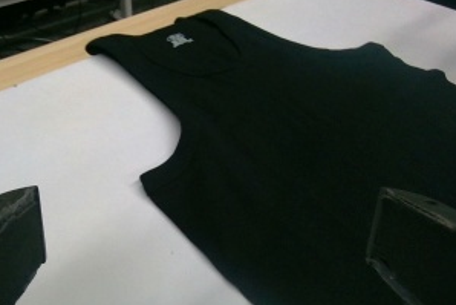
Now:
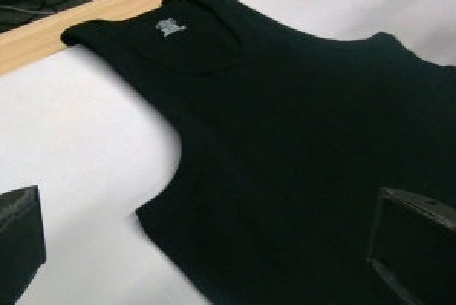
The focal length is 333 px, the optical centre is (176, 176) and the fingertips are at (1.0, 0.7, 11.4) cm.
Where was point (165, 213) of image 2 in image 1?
[165, 179]
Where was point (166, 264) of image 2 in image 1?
[163, 219]
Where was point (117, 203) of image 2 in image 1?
[124, 172]
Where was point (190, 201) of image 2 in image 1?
[187, 170]
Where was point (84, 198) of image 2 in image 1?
[97, 169]
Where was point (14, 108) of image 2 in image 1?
[44, 101]
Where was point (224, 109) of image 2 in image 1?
[221, 102]
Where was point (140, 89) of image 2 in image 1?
[149, 88]
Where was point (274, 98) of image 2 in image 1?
[266, 95]
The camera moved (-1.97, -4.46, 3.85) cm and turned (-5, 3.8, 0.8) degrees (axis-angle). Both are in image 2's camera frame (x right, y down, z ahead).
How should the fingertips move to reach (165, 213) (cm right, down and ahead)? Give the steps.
Same point in image 1: (165, 179)
Lens distortion: small
With the camera's turn undone = (165, 179) rotated by (5, -3.8, -0.8) degrees = (143, 150)
Disparity in y = 150 - 213 = -63 px
Pixels from centre = 150 - 176 = -26 px
Depth = (focal length × move down - pixels from centre × move ahead) / disparity = (333 × (-4.46) - (-26) × 3.85) / (-63) = (-1485.18 - (-100.1)) / (-63) = -1385.08 / (-63) = 22.0 cm
Right of the camera = (x - centre x) × depth / focal length = (165 - 176) × 22.0 / 333 = -0.7 cm
Down from the camera = (y - centre y) × depth / focal length = (213 - 176) × 22.0 / 333 = 2.4 cm
From the fingertips = (right, down, depth) - fingertips = (-0.7, 2.4, 22.0) - (1.0, 0.7, 11.4) = (-1.7, 1.7, 10.6) cm
Between the fingers? no
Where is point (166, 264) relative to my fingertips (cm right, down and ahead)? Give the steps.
Same point in image 1: (163, 219)
Lens distortion: small
With the camera's turn undone = (163, 219) rotated by (5, -3.8, -0.8) degrees = (141, 190)
Disparity in y = 190 - 264 = -74 px
Pixels from centre = 190 - 176 = 14 px
Depth = (focal length × move down - pixels from centre × move ahead) / disparity = (333 × (-4.46) - 14 × 3.85) / (-74) = (-1485.18 - 53.9) / (-74) = -1539.08 / (-74) = 20.8 cm
Right of the camera = (x - centre x) × depth / focal length = (166 - 176) × 20.8 / 333 = -0.6 cm
Down from the camera = (y - centre y) × depth / focal length = (264 - 176) × 20.8 / 333 = 5.5 cm
From the fingertips = (right, down, depth) - fingertips = (-0.6, 5.5, 20.8) - (1.0, 0.7, 11.4) = (-1.6, 4.8, 9.4) cm
Between the fingers? no
